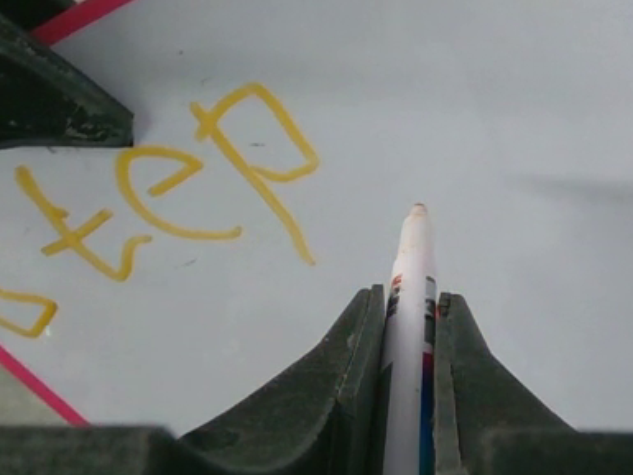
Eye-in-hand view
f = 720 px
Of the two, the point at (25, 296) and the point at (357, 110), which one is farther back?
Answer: point at (25, 296)
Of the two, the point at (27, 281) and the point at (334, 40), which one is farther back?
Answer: point at (27, 281)
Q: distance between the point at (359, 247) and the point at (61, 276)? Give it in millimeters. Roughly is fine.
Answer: 104
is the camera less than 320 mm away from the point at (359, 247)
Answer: yes
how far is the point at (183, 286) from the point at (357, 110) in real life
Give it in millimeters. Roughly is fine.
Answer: 93
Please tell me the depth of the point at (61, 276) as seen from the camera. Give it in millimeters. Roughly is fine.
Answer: 265
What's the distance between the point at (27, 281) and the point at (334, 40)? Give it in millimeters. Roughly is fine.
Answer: 140
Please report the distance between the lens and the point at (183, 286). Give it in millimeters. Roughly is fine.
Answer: 265
